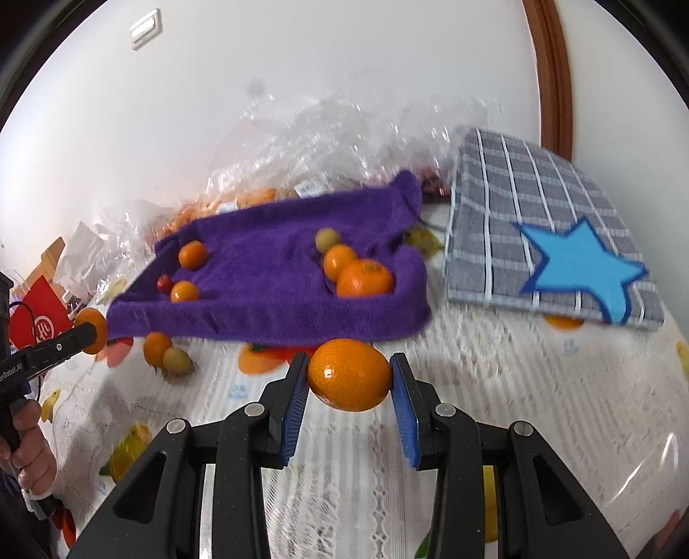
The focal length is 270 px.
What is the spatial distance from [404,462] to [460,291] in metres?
0.126

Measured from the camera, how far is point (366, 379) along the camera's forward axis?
0.335 feet

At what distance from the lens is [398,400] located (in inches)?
3.75

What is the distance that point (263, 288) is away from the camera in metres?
0.251

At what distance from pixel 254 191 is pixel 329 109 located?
0.624ft

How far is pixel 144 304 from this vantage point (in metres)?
0.213

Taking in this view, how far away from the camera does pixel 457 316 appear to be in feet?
0.621

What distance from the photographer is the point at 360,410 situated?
106 mm

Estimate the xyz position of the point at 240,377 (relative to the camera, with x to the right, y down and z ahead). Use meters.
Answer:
(-0.082, 0.065, 0.181)

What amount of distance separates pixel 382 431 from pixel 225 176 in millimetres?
480

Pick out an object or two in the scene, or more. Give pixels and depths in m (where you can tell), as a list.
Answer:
- pale fruit (177, 360): 0.180 m
- red bag (36, 318)
- purple towel (267, 280): 0.261 m
- blue star (555, 240): 0.202 m

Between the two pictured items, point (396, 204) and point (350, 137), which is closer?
point (396, 204)

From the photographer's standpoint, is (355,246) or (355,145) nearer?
(355,246)

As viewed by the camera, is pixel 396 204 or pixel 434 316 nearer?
pixel 434 316

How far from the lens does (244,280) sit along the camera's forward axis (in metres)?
0.269

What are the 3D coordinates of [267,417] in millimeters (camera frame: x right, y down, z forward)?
(-26, 40, 75)

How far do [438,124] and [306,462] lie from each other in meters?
0.354

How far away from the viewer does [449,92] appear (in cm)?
36.2
